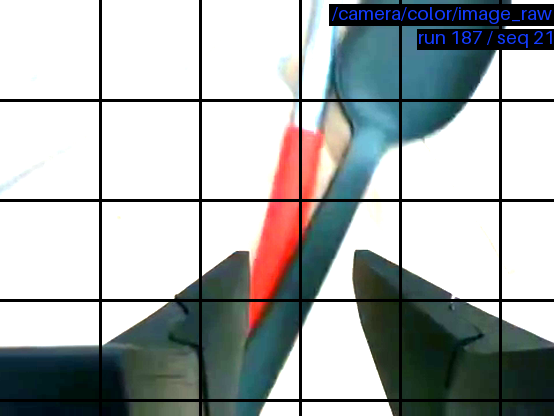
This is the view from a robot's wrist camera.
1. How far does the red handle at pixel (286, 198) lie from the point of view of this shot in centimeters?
17.4 centimetres
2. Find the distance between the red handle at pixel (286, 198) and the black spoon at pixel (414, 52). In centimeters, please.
9.6 centimetres
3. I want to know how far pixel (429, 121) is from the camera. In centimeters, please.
18.2 centimetres
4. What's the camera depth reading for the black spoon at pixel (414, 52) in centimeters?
18.4 centimetres
